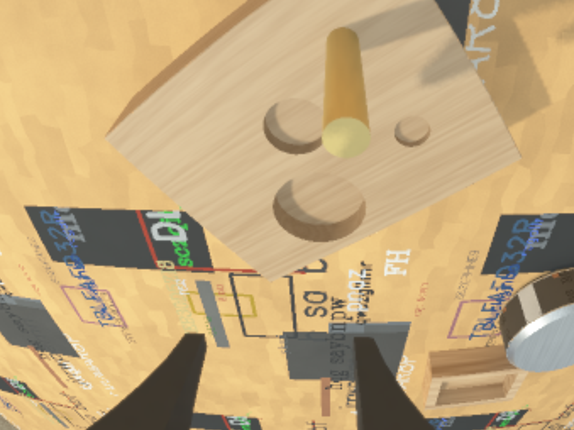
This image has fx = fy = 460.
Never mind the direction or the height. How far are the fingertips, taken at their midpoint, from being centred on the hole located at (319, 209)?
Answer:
0.038 meters.
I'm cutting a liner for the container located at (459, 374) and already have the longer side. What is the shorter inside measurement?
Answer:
0.046 meters.
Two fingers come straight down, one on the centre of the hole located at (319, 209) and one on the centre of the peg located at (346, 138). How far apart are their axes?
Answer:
0.074 meters.
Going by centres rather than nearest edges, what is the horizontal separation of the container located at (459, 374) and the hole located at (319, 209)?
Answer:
0.239 meters.
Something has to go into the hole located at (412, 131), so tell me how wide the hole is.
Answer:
0.014 meters.
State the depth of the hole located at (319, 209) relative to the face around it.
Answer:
0.011 meters.
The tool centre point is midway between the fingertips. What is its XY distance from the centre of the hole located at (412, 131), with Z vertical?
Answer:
0.041 meters.
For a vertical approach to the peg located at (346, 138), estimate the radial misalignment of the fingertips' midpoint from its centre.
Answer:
0.039 meters.
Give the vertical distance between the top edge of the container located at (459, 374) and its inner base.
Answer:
0.015 meters.
